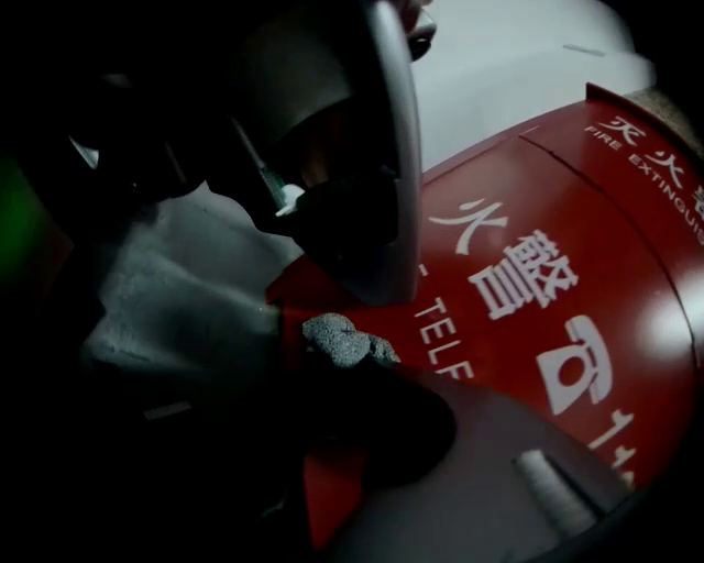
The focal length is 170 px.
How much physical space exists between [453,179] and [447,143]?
0.316 meters

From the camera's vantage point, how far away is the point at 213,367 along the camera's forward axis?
124 millimetres

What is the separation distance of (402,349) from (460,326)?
36 millimetres

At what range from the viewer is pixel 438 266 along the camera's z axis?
10.1cm

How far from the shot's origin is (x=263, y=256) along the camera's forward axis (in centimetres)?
25.4

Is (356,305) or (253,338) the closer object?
(356,305)

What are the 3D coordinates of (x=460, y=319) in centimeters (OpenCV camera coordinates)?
(6.1, 2.5, 8.1)

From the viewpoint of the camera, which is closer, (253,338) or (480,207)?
(480,207)

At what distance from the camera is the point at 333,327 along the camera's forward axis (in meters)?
0.087

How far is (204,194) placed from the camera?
198 millimetres

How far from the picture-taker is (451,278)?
0.305 feet

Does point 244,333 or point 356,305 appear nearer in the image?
point 356,305

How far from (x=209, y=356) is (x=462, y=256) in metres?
0.233

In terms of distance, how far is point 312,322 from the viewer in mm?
91

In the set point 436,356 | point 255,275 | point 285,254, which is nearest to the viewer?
point 436,356

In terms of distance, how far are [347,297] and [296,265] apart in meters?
0.100

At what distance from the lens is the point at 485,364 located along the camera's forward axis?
0.211 feet

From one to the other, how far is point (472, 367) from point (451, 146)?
451 mm

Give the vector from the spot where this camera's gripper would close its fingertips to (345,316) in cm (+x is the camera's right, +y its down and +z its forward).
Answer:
(0.3, -2.1, 2.3)

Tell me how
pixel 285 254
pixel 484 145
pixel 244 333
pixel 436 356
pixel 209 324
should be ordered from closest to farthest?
pixel 436 356 < pixel 484 145 < pixel 209 324 < pixel 244 333 < pixel 285 254

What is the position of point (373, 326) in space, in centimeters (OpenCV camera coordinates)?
(1.6, 3.5, 11.2)

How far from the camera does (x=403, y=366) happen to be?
2.70 inches

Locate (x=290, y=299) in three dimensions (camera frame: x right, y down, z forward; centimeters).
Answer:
(-6.8, 2.8, 18.3)

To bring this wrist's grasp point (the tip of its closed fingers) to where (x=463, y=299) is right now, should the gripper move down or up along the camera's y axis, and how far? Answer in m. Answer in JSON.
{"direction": "up", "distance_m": 0.039}

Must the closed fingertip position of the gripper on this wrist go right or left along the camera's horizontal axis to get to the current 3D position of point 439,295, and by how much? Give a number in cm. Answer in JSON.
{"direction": "right", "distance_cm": 6.1}

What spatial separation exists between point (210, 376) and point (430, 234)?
0.231 meters

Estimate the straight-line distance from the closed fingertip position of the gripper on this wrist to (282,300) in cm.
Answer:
12.0
